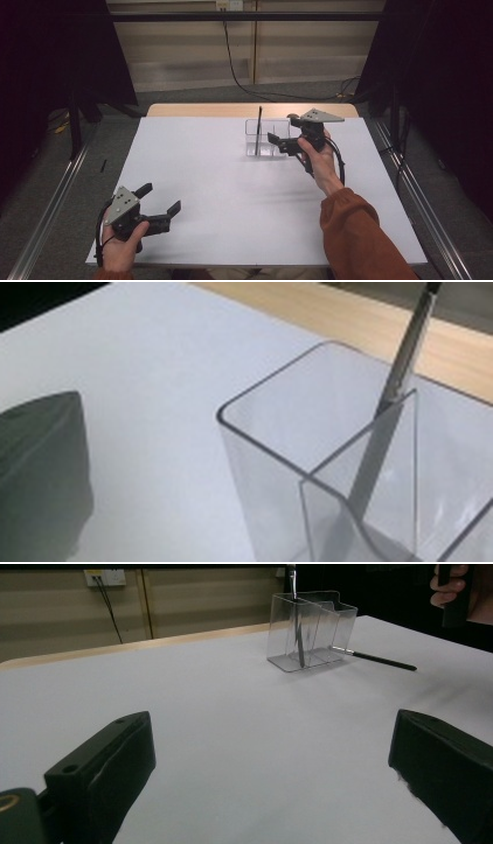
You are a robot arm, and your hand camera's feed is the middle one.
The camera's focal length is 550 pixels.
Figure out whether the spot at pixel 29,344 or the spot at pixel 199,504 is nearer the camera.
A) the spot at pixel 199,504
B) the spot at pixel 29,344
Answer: A)
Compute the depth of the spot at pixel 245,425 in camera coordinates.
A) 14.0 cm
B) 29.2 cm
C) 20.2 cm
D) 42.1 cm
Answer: C)
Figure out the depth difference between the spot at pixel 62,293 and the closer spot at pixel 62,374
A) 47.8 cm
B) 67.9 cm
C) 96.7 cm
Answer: A)
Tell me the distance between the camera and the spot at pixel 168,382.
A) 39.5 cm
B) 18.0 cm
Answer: A)
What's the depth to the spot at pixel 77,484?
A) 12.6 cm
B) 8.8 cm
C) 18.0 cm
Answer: B)
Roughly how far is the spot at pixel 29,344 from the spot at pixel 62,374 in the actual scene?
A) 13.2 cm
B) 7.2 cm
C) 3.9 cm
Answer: B)
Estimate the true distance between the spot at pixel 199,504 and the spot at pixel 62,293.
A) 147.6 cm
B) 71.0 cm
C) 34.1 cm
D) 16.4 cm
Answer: B)
